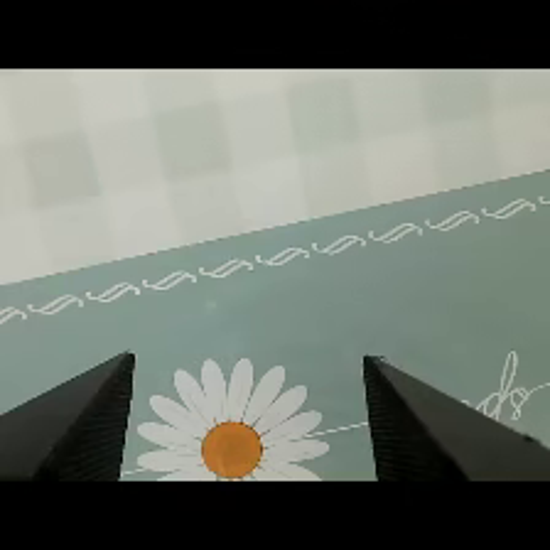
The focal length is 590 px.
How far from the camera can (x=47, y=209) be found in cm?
34.6

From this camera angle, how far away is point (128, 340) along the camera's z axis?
358 mm

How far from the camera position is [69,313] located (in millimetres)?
354

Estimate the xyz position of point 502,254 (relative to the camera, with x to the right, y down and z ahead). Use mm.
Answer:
(150, -19, 359)

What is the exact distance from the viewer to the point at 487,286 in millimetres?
362

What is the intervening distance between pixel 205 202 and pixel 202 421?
135 millimetres

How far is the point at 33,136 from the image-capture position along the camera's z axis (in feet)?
1.112

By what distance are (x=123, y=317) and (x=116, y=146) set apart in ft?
0.333

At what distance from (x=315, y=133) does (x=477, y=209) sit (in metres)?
0.108

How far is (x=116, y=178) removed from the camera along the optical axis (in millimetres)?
344

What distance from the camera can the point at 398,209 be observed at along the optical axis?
13.93 inches

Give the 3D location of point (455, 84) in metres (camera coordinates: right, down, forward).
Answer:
(0.116, -0.117, 0.344)

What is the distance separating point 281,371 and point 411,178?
14.1cm

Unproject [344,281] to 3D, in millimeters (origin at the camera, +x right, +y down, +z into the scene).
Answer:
(54, -2, 358)

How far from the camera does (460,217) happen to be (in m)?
0.355

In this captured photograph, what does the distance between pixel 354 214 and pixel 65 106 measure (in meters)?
0.179

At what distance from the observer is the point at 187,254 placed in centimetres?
35.3

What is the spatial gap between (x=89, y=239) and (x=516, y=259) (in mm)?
258
